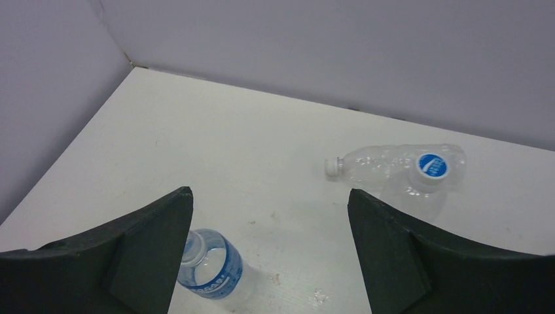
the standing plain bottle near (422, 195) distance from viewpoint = 287 millimetres
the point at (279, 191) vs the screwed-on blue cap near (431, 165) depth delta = 237 millimetres
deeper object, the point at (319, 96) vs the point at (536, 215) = the point at (319, 96)
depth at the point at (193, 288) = 279 millimetres
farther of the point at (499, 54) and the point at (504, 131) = the point at (504, 131)
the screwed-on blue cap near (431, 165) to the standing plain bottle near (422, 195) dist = 41 millimetres
